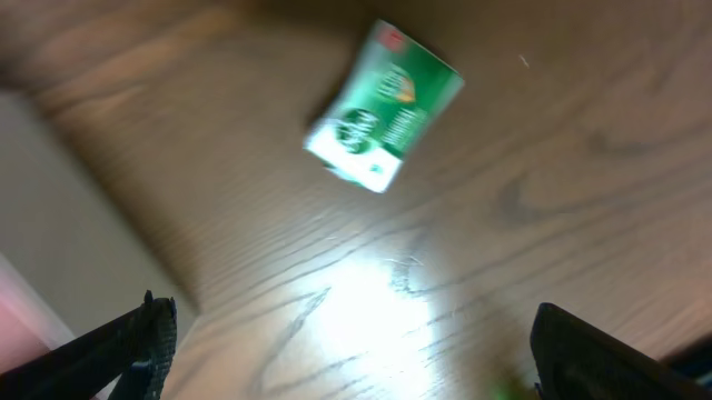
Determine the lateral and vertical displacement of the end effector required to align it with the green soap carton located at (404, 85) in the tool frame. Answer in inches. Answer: Move 1.1in right and 1.8in up.
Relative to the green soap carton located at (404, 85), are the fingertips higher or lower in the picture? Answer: In the picture, the fingertips appear lower than the green soap carton located at (404, 85).
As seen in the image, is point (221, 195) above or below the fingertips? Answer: Point (221, 195) appears above the fingertips in the image.
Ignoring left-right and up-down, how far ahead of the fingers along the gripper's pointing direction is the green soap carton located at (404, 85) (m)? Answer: Still 0.141m.
